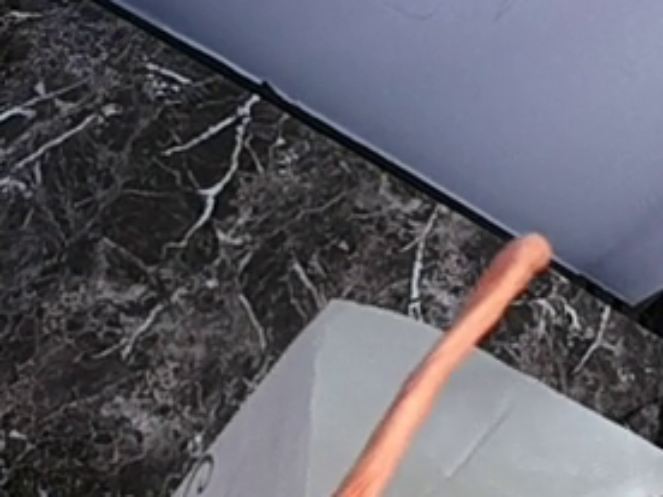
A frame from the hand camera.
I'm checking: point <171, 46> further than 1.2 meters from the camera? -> nope
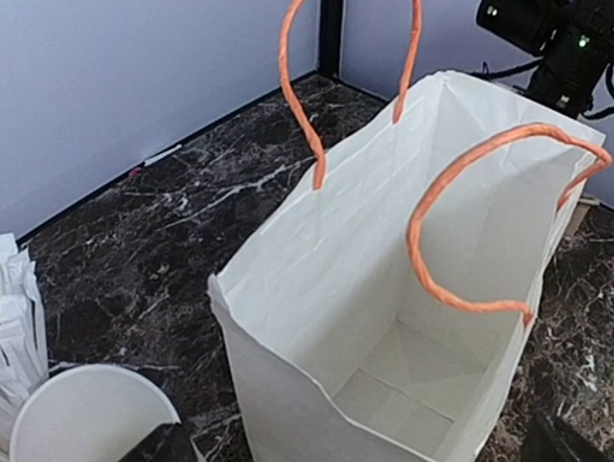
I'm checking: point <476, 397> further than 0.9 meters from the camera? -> nope
